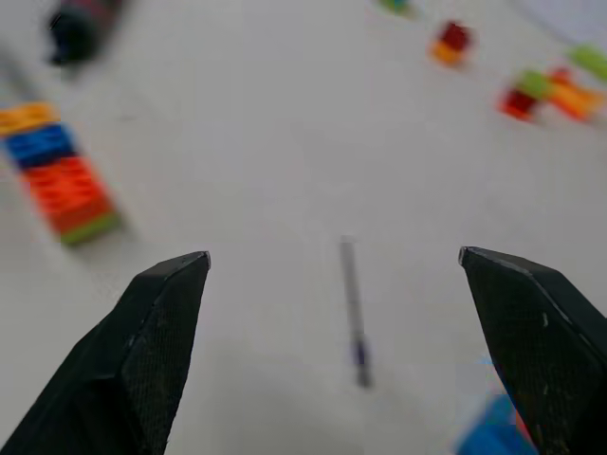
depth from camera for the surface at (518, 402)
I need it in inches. 3.0 in
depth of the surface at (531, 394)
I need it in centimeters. 7.2 cm
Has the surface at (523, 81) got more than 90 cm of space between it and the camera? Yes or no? No
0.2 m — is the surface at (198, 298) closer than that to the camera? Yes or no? Yes
